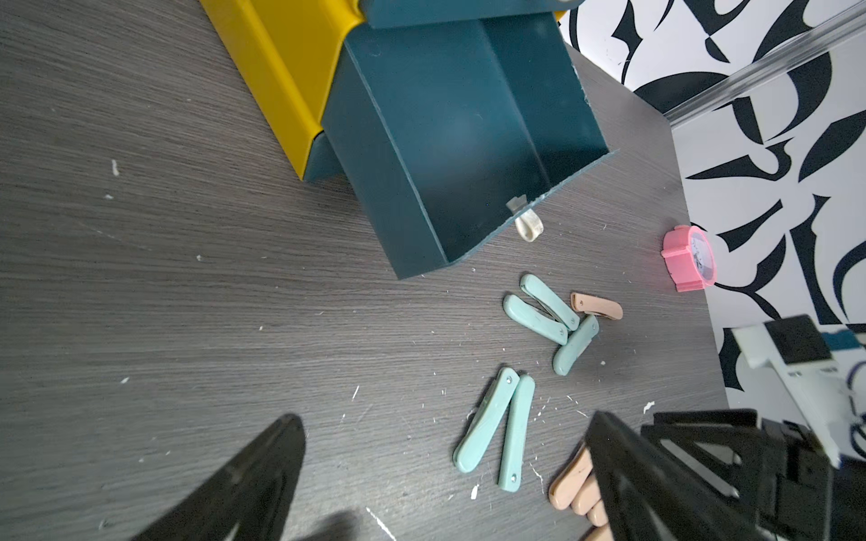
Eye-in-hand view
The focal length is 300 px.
side shift to align with the drawer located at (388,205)	Left by 2.7 cm
required vertical end effector shift to the drawer, wrist frame	Up by 4.1 cm
lens-to-teal knives distance	29.0 cm
the drawer axial distance ahead of gripper	9.0 cm
the teal knives lateral position vs fingertips	Right by 7.2 cm
